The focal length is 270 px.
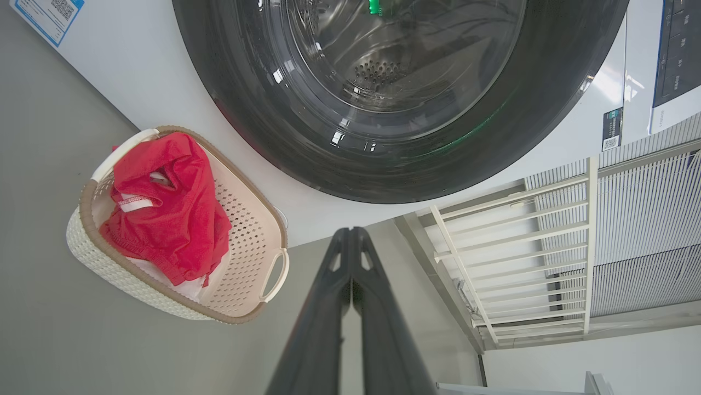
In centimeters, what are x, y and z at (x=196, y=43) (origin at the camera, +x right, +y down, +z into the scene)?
(-17.6, -17.2, 30.1)

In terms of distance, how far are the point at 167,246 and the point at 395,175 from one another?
341mm

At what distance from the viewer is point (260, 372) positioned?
0.556m

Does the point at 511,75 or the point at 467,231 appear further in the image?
the point at 467,231

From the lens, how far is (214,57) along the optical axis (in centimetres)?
31.1

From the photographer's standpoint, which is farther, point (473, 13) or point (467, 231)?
point (467, 231)

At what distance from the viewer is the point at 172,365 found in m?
0.418

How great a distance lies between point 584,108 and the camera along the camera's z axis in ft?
1.090

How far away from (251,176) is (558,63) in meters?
0.449

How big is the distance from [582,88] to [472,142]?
12.5 centimetres

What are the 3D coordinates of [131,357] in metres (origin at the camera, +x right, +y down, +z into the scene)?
(-0.318, 0.240, 0.373)

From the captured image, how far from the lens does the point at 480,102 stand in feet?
1.101

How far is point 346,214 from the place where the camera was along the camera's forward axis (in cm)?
49.7

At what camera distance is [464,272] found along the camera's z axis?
1734mm

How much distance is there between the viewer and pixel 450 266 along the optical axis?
67.15 inches

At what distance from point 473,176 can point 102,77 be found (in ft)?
1.848

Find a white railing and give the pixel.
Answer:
(526, 258)

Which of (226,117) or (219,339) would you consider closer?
(226,117)
